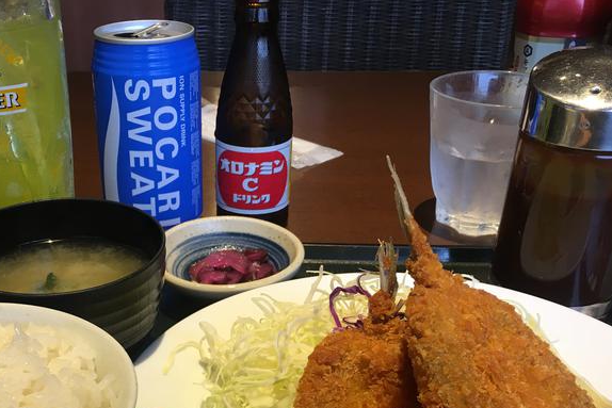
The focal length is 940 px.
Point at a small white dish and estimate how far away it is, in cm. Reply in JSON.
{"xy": [229, 237], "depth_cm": 52.9}
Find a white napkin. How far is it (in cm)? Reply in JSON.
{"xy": [298, 146], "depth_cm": 68.5}
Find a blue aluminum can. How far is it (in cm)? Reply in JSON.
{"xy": [148, 116], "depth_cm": 51.7}
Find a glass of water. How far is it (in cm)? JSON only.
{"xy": [472, 145], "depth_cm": 56.3}
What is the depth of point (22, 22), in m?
0.493
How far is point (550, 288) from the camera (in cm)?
49.5
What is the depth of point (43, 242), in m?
0.485
